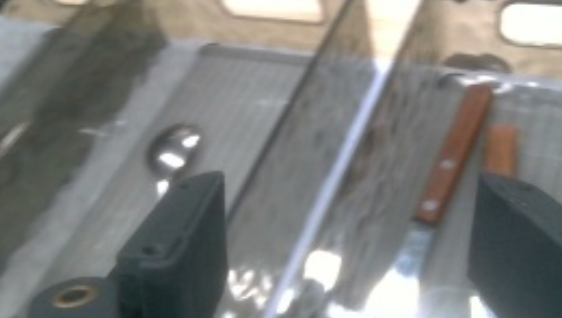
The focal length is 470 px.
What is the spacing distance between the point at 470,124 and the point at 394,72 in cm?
7.6

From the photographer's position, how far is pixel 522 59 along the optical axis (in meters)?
0.276

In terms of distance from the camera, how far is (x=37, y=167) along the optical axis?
30.9cm

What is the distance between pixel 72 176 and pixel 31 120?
0.158 feet

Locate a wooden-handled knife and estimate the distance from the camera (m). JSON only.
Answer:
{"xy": [448, 167], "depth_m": 0.253}

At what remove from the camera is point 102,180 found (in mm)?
333

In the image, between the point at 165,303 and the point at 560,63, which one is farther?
the point at 560,63

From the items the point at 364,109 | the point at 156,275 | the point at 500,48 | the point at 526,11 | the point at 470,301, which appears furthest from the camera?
the point at 364,109

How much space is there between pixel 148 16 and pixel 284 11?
0.104 metres

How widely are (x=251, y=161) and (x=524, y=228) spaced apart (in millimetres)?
239

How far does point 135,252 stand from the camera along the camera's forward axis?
69 millimetres

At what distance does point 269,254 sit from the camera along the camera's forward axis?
234 millimetres

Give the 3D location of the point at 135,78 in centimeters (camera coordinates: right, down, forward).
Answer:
(-10.8, -5.9, 35.8)

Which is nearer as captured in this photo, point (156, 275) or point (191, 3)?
point (156, 275)

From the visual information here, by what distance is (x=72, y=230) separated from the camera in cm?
31.6

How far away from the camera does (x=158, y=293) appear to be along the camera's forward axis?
6.7 cm

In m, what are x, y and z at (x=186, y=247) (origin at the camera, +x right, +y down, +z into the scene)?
(-0.014, 0.013, 0.072)

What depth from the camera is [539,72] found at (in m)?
0.277
